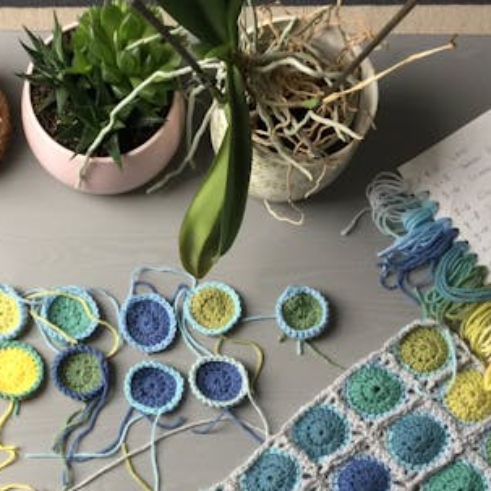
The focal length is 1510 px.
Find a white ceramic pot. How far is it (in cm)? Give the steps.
Pixel: (320, 169)
Edges: (248, 188), (378, 101)
Span in the image = sqrt((378 - 248)^2 + (188 - 101)^2) = 156 px
Physical span ≈ 11.5 cm
Depth = focal length * physical span / span in the image = 1510 * 11.5 / 156 = 111.3 cm
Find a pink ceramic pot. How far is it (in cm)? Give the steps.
Pixel: (104, 166)
Edges: (29, 148), (172, 154)
Span in the image = sqrt((172 - 29)^2 + (154 - 148)^2) = 143 px
Physical span ≈ 10.6 cm
Depth = focal length * physical span / span in the image = 1510 * 10.6 / 143 = 111.9 cm
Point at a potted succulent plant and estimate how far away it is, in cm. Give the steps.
Pixel: (102, 99)
Edges: (101, 5), (106, 192)
Span in the image = sqrt((106 - 101)^2 + (192 - 5)^2) = 187 px
Physical span ≈ 13.5 cm
Depth = focal length * physical span / span in the image = 1510 * 13.5 / 187 = 109.0 cm
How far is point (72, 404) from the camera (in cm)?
116.1
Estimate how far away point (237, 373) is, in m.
1.16
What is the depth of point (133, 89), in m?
1.08
